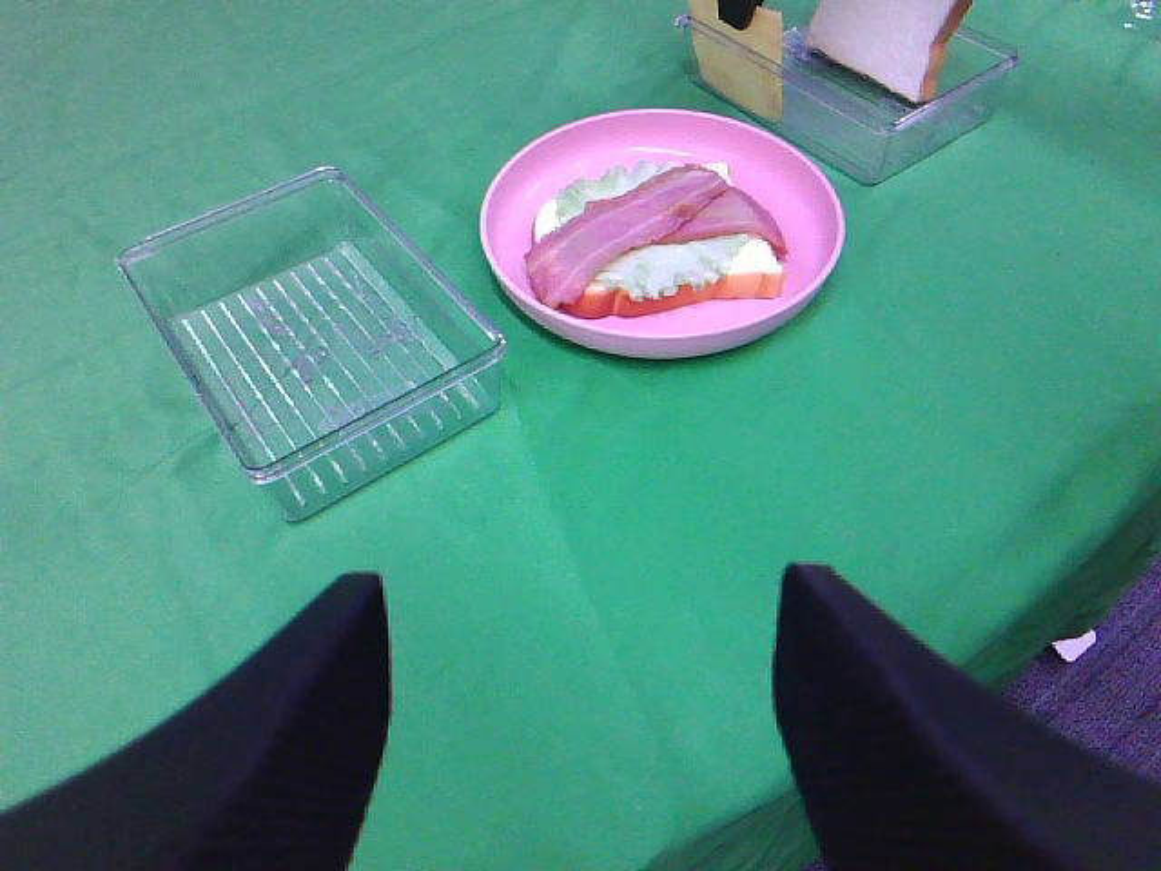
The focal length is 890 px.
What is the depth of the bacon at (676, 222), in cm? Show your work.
Actual size ≈ 14.0 cm
Endpoints: (526, 257), (758, 204)
Apparent size = √((758 − 526)² + (257 − 204)²) = 238 px
Depth = focal length × actual size / apparent size = 890 × 14.0 / 238 = 52.4 cm
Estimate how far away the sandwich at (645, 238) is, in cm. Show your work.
Actual size ≈ 14.5 cm
Endpoints: (527, 254), (773, 221)
Apparent size = √((773 − 527)² + (254 − 221)²) = 248 px
Depth = focal length × actual size / apparent size = 890 × 14.5 / 248 = 52.0 cm
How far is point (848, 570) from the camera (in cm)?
40.5
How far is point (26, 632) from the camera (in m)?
0.396
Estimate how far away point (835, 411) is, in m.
0.464
